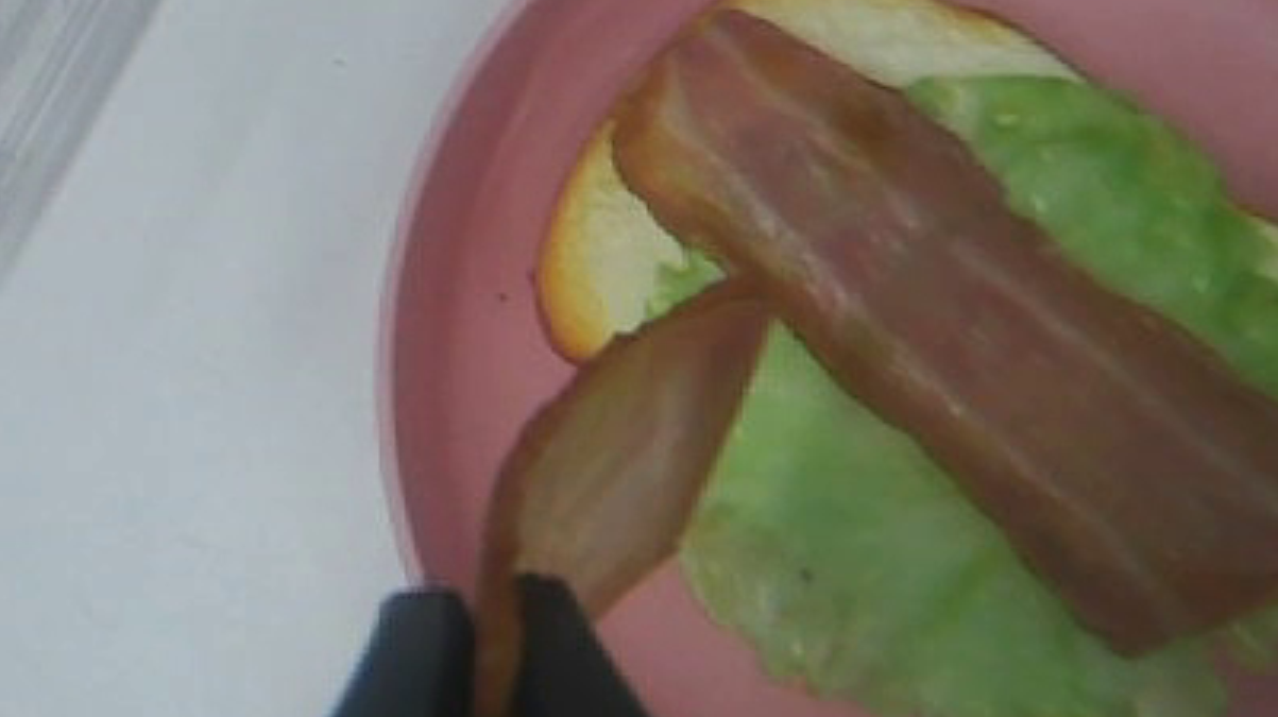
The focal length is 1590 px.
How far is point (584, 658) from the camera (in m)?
0.103
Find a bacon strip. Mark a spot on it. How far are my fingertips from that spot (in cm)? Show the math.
Where the fingertips would meet: at (451, 700), depth ≈ 12.0 cm
Bacon strip: at (1168, 495), depth ≈ 26.2 cm
Ahead = object depth - fingertip depth = 26.2 - 12.0 = 14.2 cm
Right of the fingertips ≈ 11.7 cm
Down from the fingertips ≈ 0.3 cm
Distance = √(ahead² + right² + down²) = √(14.2² + 11.7² + 0.3²) = 18.4 cm
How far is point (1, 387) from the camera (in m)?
0.326
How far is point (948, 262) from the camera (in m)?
0.269
